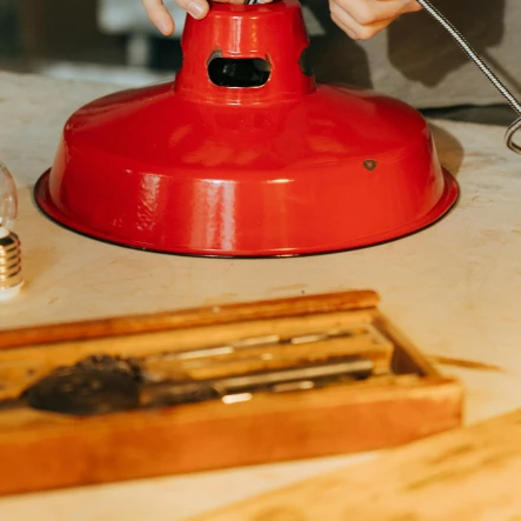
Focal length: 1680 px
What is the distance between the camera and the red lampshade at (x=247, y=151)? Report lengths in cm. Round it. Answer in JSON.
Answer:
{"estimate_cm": 95}
